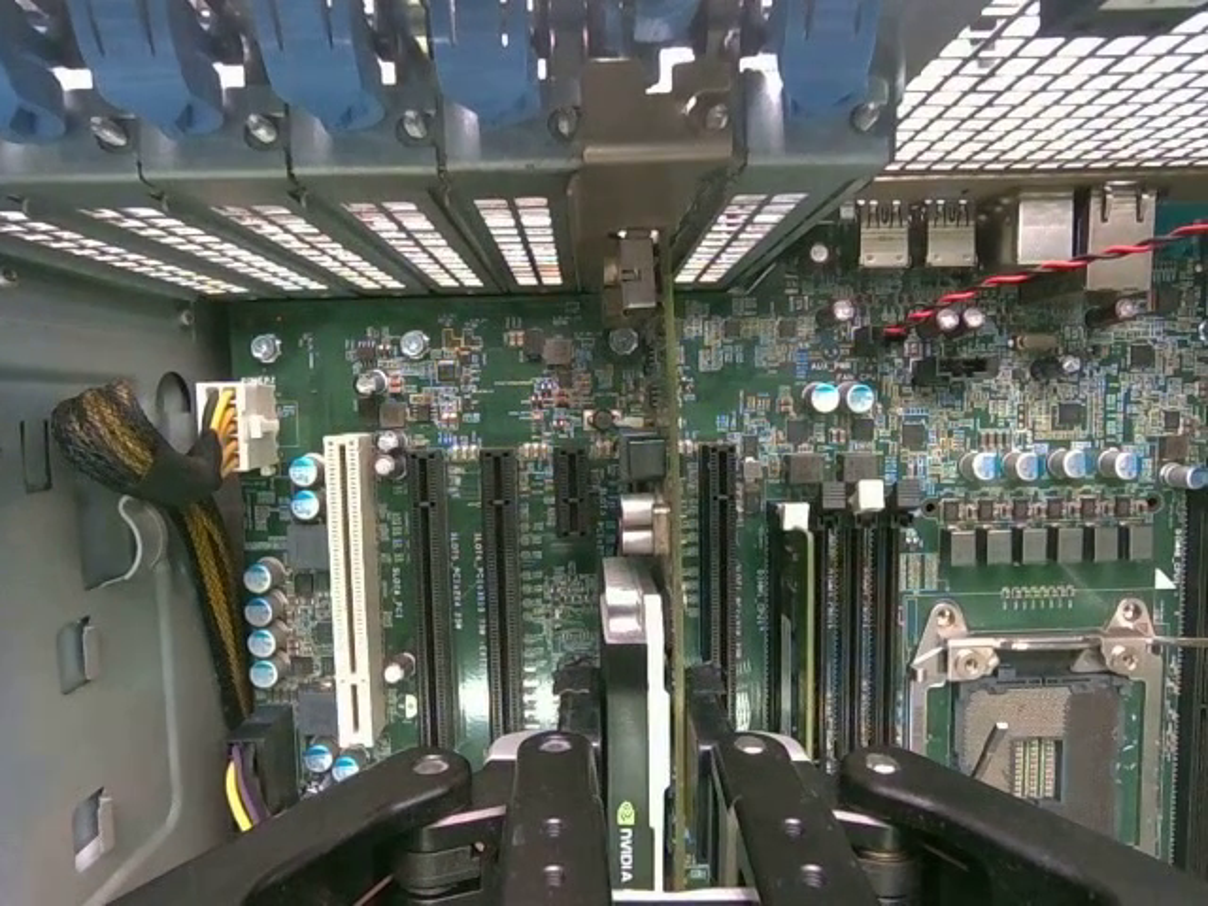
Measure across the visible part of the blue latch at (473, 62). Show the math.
True span ≈ 1.2 cm
Opposite edges: (435, 66), (537, 56)
Span in the image = √((537 - 435)² + (66 - 56)²) = 102 px
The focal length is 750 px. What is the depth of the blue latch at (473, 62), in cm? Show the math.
Distance = focal length · true span / span in the image = 750 · 1.2 / 102 = 8.8 cm
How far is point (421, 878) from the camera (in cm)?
8.7
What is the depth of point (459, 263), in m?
0.163
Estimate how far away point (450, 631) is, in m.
0.213
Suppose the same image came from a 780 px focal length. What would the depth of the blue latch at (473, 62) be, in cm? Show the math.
Distance = focal length · true span / span in the image = 780 · 1.2 / 102 = 9.2 cm
